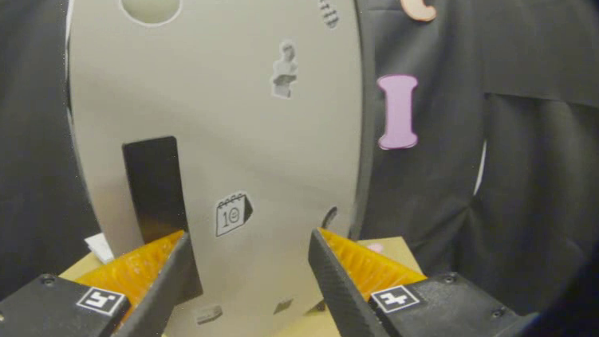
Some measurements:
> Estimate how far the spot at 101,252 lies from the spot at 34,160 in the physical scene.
616 mm.
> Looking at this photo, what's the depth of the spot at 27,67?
555 mm.
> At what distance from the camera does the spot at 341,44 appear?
309 mm.
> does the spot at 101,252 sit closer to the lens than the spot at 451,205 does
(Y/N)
Y.
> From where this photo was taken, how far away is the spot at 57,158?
782 mm.
